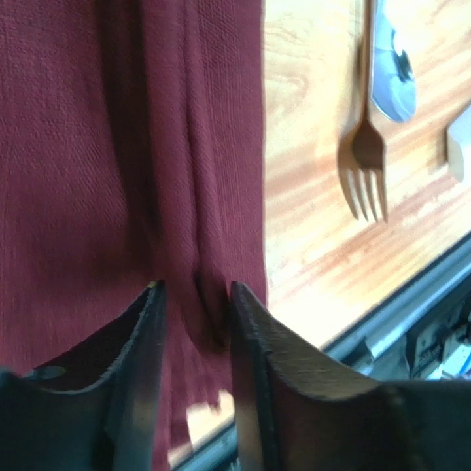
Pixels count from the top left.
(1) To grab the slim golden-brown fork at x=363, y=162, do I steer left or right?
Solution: right
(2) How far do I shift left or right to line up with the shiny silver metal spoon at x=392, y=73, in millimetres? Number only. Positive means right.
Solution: +93
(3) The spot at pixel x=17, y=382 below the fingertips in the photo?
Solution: yes
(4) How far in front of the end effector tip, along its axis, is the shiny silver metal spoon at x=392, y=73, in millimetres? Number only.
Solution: 111
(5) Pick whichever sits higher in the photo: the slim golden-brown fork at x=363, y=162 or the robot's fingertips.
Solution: the slim golden-brown fork at x=363, y=162
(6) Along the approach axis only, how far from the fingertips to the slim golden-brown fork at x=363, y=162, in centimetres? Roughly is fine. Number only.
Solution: 9
